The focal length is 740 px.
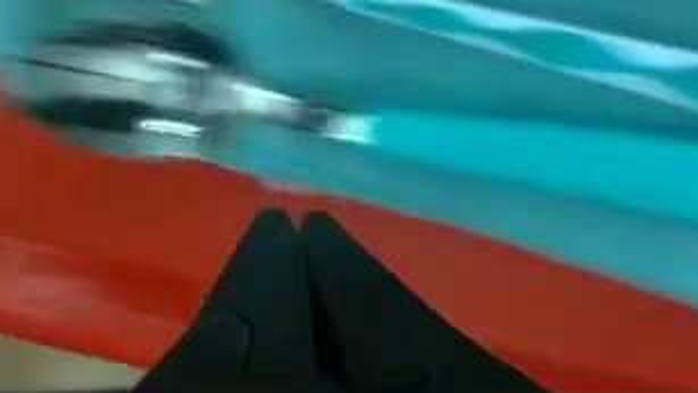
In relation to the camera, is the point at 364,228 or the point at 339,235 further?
the point at 364,228

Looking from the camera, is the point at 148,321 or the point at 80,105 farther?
the point at 148,321

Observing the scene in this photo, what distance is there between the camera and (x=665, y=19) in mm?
171

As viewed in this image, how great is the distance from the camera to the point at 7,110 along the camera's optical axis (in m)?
0.197

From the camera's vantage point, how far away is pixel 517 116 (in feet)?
0.605

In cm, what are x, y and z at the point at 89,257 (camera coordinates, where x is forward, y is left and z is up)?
(21.9, 7.9, -1.9)

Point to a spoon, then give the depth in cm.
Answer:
(123, 89), 18.1 cm

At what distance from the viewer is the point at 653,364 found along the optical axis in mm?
222

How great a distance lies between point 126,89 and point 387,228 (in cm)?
8.0

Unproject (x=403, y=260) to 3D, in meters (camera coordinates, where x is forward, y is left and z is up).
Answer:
(0.211, -0.014, -0.017)

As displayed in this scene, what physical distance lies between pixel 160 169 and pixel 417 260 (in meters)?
0.076

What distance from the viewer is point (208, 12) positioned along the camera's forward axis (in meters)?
0.174

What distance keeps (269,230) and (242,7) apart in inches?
3.64

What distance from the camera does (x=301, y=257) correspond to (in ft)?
0.293

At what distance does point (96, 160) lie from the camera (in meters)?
0.203

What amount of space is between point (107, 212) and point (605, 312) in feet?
0.464

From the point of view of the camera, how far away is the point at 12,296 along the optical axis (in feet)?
0.698
